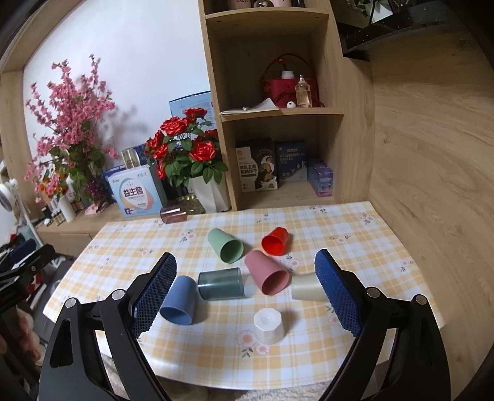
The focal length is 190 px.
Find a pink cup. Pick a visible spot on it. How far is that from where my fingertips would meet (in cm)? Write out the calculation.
Where the fingertips would meet: at (245, 257), depth ≈ 12.9 cm
Pink cup: at (275, 279), depth ≈ 41.5 cm
Ahead = object depth - fingertip depth = 41.5 - 12.9 = 28.6 cm
Right of the fingertips ≈ 7.2 cm
Down from the fingertips ≈ 13.6 cm
Distance = √(ahead² + right² + down²) = √(28.6² + 7.2² + 13.6²) = 32.5 cm
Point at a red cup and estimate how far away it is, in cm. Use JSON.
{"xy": [277, 248], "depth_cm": 51.0}
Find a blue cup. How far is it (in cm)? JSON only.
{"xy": [177, 308], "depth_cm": 31.1}
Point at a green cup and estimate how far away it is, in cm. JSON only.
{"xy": [222, 242], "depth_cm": 47.4}
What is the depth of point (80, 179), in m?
0.900
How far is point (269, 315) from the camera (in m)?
0.286
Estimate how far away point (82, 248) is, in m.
0.899
